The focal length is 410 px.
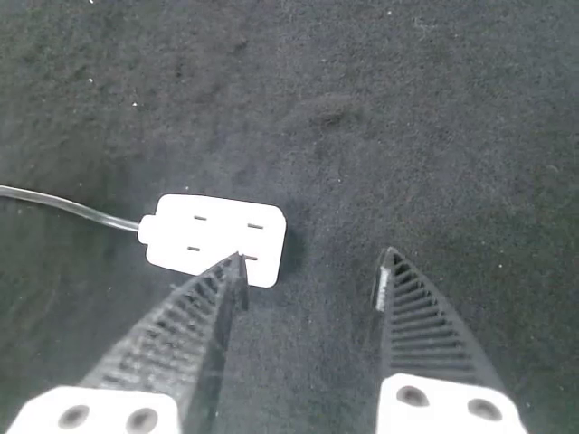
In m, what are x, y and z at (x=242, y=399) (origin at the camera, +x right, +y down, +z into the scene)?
(-0.016, 0.072, 0.158)

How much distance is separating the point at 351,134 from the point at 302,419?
0.373ft

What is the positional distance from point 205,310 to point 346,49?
132mm

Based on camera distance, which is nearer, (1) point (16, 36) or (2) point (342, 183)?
(2) point (342, 183)

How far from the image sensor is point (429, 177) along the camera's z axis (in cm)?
16.5

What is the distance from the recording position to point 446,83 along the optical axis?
17.2cm

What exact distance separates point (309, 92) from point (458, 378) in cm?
13.0

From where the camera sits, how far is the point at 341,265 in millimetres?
163

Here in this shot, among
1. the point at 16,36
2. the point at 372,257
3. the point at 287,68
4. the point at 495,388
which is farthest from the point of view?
the point at 16,36

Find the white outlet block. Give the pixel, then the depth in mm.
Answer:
(213, 237), 150 mm

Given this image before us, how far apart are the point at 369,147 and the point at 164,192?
90mm

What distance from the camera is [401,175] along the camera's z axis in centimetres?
16.7

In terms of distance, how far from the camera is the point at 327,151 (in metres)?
0.172

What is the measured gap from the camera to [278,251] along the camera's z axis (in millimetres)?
151

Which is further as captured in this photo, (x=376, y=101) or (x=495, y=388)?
(x=376, y=101)

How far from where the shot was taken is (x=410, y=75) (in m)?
0.174

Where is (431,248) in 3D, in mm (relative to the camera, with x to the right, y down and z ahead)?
(57, 14, 160)

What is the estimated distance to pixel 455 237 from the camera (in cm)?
15.9
